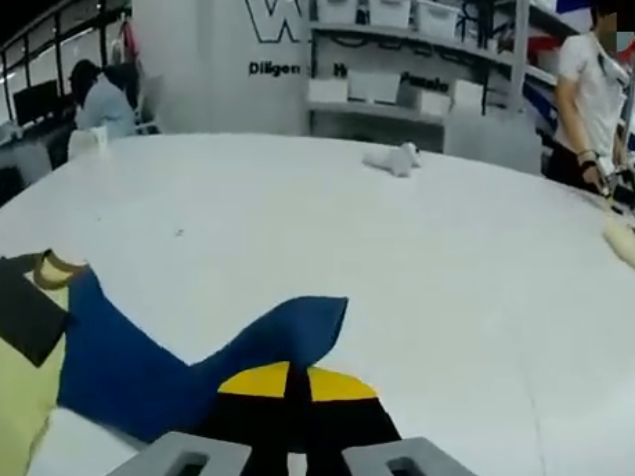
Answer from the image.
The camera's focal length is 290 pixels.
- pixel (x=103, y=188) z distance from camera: 0.6 metres
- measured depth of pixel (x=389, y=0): 1.3 metres
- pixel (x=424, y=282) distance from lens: 0.4 metres
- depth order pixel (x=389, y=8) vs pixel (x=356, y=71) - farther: Pixel (x=356, y=71)
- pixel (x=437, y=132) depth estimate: 2.3 metres
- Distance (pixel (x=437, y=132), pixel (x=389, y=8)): 1.2 metres
